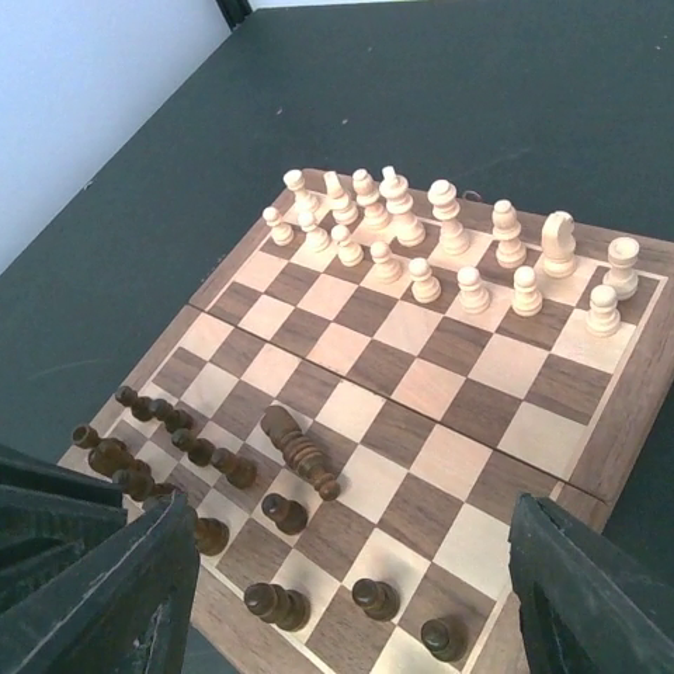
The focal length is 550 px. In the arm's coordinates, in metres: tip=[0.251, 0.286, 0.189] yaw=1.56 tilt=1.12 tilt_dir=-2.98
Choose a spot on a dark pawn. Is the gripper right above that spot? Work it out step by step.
Dark pawn: at (281, 607)
Where the gripper would land: (479, 648)
Error right in the image ~ -0.075 m
Error up in the image ~ 0.014 m
Image right, in the arm's axes = (cos(yaw), sin(yaw)) = (cos(1.56), sin(1.56)) = (0.011, 1.000)
Image up, in the arm's axes = (-sin(yaw), cos(yaw)) = (-1.000, 0.011)
Move = error right * image right + error up * image up = -0.075 * (0.011, 1.000) + 0.014 * (-1.000, 0.011) = (-0.015, -0.075) m
New position = tip + move = (0.251, 0.286) + (-0.015, -0.075) = (0.236, 0.211) m
Distance to move = sqrt((-0.015)**2 + (-0.075)**2) = 0.076 m
Lined up (within 0.02 m)? 0.076 >= 0.02, so no
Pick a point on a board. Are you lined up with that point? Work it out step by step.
Board: at (444, 410)
Where the gripper would land: (479, 648)
Error right in the image ~ -0.002 m
Error up in the image ~ 0.105 m
Image right, in the arm's axes = (cos(yaw), sin(yaw)) = (cos(1.56), sin(1.56)) = (0.011, 1.000)
Image up, in the arm's axes = (-sin(yaw), cos(yaw)) = (-1.000, 0.011)
Move = error right * image right + error up * image up = -0.002 * (0.011, 1.000) + 0.105 * (-1.000, 0.011) = (-0.105, -0.001) m
New position = tip + move = (0.251, 0.286) + (-0.105, -0.001) = (0.146, 0.285) m
Distance to move = sqrt((-0.105)**2 + (-0.001)**2) = 0.105 m
Lined up (within 0.02 m)? 0.105 >= 0.02, so no
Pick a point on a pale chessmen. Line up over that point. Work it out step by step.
Pale chessmen: at (621, 277)
Where the gripper would land: (479, 648)
Error right in the image ~ 0.092 m
Error up in the image ~ 0.154 m
Image right, in the arm's axes = (cos(yaw), sin(yaw)) = (cos(1.56), sin(1.56)) = (0.011, 1.000)
Image up, in the arm's axes = (-sin(yaw), cos(yaw)) = (-1.000, 0.011)
Move = error right * image right + error up * image up = 0.092 * (0.011, 1.000) + 0.154 * (-1.000, 0.011) = (-0.153, 0.094) m
New position = tip + move = (0.251, 0.286) + (-0.153, 0.094) = (0.098, 0.380) m
Distance to move = sqrt((-0.153)**2 + 0.094**2) = 0.180 m
Already lined up (within 0.02 m)? 0.180 >= 0.02, so no
